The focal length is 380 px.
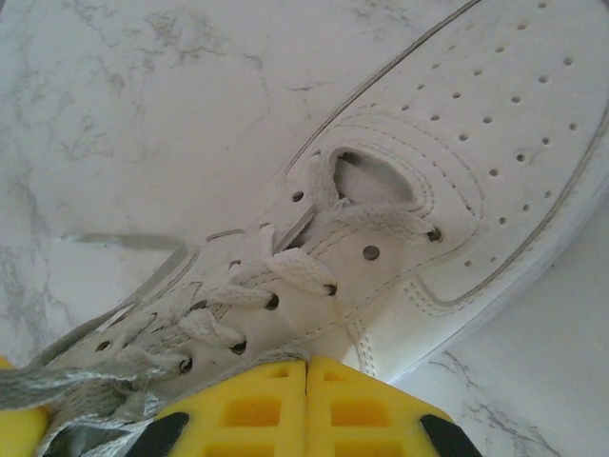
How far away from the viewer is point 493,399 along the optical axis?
0.429 feet

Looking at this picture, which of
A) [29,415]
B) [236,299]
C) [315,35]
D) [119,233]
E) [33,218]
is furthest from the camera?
[33,218]

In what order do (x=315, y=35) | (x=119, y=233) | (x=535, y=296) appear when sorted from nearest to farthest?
1. (x=535, y=296)
2. (x=315, y=35)
3. (x=119, y=233)

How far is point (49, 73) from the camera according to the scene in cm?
33.9

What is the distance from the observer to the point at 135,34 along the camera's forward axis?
0.28 metres

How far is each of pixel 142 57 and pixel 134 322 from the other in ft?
0.78

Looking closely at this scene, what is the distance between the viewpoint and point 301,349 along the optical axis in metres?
0.09

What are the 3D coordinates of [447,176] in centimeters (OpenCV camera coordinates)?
(3.4, -1.3, 8.9)

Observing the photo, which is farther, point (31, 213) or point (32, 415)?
point (31, 213)

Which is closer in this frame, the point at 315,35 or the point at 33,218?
the point at 315,35

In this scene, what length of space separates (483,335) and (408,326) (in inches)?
2.27

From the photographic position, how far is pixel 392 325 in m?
0.09

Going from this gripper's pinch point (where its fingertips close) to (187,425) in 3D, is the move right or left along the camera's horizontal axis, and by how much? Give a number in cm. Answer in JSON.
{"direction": "left", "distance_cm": 2.0}

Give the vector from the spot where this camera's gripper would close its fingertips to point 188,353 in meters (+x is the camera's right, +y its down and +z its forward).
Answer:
(-0.030, -0.005, 0.002)

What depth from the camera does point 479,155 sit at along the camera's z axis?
95mm

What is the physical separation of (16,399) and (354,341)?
0.224 ft

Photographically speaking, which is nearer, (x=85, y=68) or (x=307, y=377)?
(x=307, y=377)

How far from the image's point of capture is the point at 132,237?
24.1 centimetres

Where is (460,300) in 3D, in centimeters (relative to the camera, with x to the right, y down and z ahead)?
(4.0, 1.8, 9.6)

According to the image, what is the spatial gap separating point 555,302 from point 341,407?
9.7cm

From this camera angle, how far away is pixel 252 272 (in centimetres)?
9.4

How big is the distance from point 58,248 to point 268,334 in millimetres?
262

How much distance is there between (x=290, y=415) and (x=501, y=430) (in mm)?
102

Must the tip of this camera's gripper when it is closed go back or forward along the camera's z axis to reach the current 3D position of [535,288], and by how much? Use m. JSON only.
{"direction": "forward", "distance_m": 0.037}

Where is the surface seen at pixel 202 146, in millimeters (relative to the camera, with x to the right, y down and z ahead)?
(-61, -51, 224)

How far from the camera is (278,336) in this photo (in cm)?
8.9

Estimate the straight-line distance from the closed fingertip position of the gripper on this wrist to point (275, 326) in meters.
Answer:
0.02
